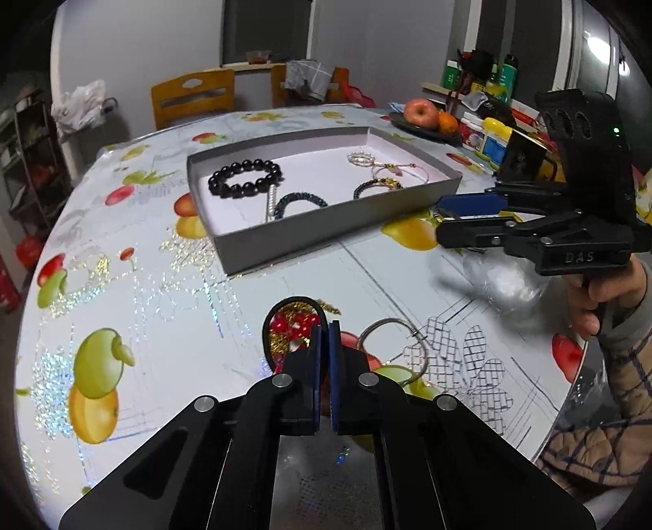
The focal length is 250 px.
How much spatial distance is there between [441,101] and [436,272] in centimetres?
114.8

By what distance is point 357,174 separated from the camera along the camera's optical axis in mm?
305

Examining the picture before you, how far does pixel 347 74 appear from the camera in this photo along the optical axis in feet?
3.390

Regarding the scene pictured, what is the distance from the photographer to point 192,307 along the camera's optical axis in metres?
0.154

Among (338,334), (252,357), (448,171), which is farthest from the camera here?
(448,171)

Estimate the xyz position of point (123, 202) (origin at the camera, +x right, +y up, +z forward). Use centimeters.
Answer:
(-26.9, 8.9, 24.2)

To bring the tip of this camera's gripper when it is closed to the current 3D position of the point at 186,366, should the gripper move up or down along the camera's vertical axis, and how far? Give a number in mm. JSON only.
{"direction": "down", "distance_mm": 23}

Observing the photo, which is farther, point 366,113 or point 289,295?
point 366,113

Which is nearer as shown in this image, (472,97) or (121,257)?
(121,257)

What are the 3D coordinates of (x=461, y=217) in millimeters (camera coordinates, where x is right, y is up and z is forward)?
(112, 43, 183)

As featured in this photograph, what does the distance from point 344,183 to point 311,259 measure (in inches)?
5.23

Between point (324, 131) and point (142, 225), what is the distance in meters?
0.280

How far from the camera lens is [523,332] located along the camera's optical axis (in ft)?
0.516

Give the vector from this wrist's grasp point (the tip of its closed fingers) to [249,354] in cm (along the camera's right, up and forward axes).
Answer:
(-4.5, -1.5, 0.6)

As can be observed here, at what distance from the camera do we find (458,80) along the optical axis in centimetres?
77.9

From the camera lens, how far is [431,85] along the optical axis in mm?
880

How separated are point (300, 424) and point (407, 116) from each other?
2.036 ft

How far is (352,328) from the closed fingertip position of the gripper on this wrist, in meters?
0.030

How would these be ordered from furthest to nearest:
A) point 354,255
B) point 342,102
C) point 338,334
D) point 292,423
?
point 342,102 > point 354,255 > point 338,334 > point 292,423

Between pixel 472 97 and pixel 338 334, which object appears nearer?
pixel 338 334

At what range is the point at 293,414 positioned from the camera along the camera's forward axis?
2.67 inches

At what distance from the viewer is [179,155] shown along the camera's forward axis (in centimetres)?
34.4

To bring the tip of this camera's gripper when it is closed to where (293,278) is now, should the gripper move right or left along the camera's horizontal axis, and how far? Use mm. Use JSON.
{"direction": "left", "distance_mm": 24}

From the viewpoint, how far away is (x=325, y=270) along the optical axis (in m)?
0.188

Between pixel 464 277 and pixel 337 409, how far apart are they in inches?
6.95

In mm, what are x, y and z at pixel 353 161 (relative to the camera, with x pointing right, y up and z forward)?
(39, 153, 332)

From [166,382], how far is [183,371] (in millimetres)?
13
